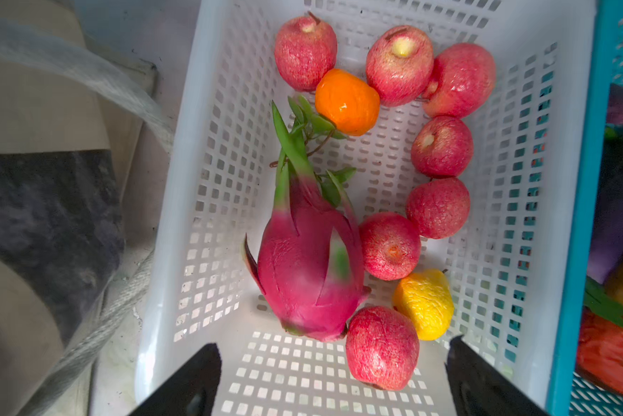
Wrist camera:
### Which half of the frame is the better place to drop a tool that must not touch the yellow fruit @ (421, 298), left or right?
left

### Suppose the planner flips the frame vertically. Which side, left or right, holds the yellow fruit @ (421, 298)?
right

